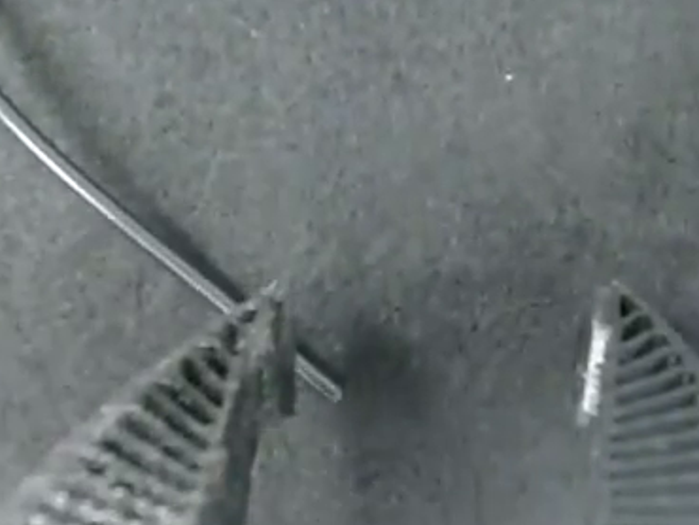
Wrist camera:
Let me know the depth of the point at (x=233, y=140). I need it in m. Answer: 0.137
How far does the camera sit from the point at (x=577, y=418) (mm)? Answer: 131
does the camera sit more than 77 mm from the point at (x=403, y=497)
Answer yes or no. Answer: yes
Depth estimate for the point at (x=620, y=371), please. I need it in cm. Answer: 10.9
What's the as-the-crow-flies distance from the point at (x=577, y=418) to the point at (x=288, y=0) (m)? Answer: 0.079
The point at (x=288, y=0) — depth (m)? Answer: 0.136
